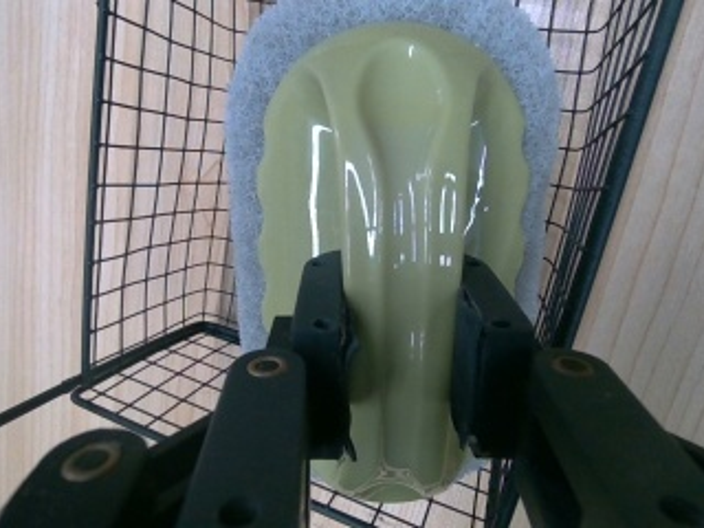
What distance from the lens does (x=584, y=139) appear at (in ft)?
0.564

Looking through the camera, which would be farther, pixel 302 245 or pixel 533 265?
pixel 533 265

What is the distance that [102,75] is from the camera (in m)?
0.140

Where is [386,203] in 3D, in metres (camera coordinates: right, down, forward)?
(0.006, -0.011, 0.086)

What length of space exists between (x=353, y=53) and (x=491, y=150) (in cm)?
3.4

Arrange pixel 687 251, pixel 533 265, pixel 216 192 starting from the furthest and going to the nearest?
1. pixel 216 192
2. pixel 687 251
3. pixel 533 265

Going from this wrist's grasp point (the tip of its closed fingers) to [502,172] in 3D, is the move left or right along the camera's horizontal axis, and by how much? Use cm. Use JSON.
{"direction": "right", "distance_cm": 2.4}

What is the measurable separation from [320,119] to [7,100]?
26.1cm

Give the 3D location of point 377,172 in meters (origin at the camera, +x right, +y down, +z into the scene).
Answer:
(0.004, -0.016, 0.084)

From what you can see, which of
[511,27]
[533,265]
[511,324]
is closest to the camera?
[511,324]

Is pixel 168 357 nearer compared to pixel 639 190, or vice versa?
pixel 639 190

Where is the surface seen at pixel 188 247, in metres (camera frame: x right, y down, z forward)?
(-0.082, -0.008, 0.236)

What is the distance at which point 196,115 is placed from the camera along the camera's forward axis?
223mm

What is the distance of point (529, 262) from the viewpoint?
0.124 m

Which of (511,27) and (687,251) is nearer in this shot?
(511,27)

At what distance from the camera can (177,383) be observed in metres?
0.252

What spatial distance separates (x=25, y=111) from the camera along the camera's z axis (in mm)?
260

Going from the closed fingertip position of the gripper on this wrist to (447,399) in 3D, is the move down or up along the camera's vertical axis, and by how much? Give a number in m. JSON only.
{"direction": "down", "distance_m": 0.019}

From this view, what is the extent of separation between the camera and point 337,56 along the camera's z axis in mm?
88

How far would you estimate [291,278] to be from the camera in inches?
4.40

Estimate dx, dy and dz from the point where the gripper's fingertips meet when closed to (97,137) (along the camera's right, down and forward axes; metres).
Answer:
(-0.085, -0.046, 0.030)

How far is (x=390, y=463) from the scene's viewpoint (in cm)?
9.5

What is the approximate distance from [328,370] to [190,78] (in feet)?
0.628

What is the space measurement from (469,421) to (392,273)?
29 millimetres

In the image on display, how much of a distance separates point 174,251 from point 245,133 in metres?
0.140

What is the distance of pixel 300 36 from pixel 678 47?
0.434ft

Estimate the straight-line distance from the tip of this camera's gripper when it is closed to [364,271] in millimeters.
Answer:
27
